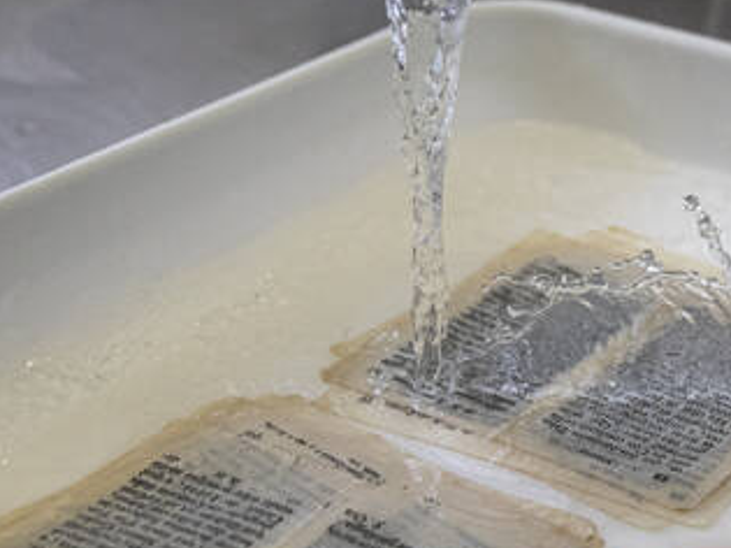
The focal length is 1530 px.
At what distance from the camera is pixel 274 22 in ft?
3.49

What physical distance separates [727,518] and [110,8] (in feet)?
2.23

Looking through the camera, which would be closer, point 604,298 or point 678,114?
point 604,298

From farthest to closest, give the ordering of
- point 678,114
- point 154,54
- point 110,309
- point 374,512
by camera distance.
point 154,54, point 678,114, point 110,309, point 374,512

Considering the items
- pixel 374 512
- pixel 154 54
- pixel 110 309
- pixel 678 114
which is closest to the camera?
pixel 374 512

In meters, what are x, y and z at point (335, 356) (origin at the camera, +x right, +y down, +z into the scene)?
(-0.01, 0.03, 0.64)

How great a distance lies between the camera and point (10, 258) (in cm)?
64

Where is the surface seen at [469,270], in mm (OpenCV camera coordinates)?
(48, -2, 705)

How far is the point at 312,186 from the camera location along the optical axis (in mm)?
752

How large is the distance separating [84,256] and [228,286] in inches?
2.5

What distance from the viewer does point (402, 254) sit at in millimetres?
717

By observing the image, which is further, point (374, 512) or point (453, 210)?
point (453, 210)

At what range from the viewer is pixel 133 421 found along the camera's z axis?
0.60 meters

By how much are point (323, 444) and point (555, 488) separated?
9 cm

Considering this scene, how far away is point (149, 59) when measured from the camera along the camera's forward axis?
1.00 meters

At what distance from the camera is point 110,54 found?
101cm

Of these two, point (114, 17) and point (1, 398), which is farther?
point (114, 17)

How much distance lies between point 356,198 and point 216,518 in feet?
0.83

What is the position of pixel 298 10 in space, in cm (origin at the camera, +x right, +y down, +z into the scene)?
(-5, -18, 108)

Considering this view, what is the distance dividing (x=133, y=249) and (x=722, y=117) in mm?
304

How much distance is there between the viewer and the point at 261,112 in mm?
733

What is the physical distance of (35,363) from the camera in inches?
24.8

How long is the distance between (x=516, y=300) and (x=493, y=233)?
66 mm
